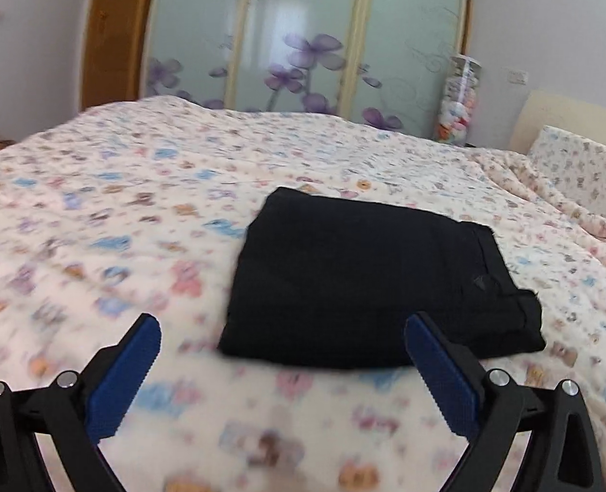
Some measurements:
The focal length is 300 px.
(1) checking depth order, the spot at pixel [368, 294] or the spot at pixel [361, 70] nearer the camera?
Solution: The spot at pixel [368, 294]
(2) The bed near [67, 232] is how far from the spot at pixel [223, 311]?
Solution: 0.227 m
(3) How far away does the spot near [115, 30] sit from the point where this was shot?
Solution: 1.836 m
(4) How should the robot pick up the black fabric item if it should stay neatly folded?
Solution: Grip all the layers together and lift slowly
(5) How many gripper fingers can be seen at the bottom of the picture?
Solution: Two fingers
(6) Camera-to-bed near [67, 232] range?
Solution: 0.269 m
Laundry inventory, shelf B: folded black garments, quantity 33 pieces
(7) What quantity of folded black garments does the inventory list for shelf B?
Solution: The inventory lists 33 pieces.
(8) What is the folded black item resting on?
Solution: The folded black item is on top of the patterned bedspread.
